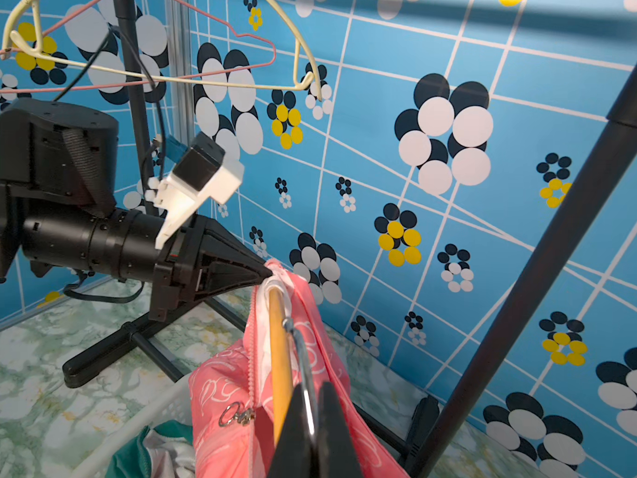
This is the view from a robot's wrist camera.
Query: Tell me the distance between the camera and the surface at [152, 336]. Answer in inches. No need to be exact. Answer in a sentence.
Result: From where the picture was taken, the surface at [152, 336] is about 25 in away.
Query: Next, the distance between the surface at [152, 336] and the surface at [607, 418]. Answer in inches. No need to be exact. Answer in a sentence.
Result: The surface at [152, 336] and the surface at [607, 418] are 32 in apart.
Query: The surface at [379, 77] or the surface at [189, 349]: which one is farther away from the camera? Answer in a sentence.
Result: Depth comparison of the surface at [379, 77] and the surface at [189, 349]: the farther is the surface at [189, 349].
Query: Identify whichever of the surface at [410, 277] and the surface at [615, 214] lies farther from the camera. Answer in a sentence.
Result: Seen from the camera, of the surface at [410, 277] and the surface at [615, 214] the further one is the surface at [410, 277].
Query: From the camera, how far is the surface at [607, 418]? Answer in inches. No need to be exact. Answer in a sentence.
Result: The surface at [607, 418] has a depth from the camera of 20 in.
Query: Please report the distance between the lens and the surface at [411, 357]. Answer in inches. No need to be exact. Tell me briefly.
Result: The scene depth at the surface at [411, 357] is 27 in.
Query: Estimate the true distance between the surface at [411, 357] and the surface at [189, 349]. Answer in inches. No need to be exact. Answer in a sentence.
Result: From the surface at [411, 357] to the surface at [189, 349] it is 19 in.
